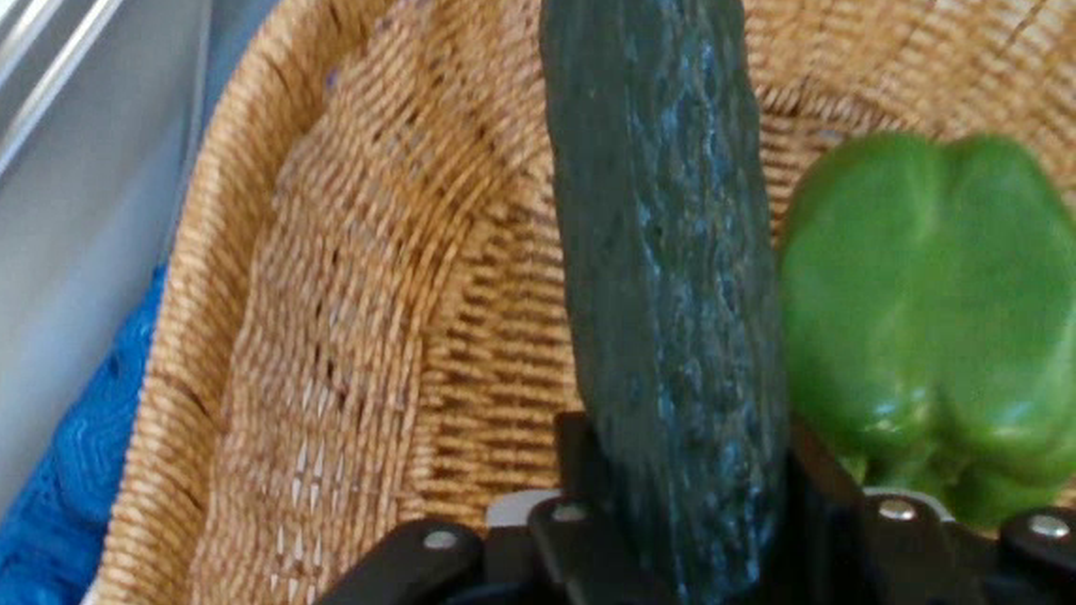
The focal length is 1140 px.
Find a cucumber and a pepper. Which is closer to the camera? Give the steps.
Cucumber: pixel (662, 206), depth ≈ 14.5 cm
Pepper: pixel (935, 319), depth ≈ 22.1 cm
Depths: 14.5 < 22.1
Closer to the camera: cucumber
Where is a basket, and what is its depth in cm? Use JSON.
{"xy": [306, 396], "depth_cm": 26.3}
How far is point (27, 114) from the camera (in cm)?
39.9
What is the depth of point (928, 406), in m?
0.216
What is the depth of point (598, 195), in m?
0.151
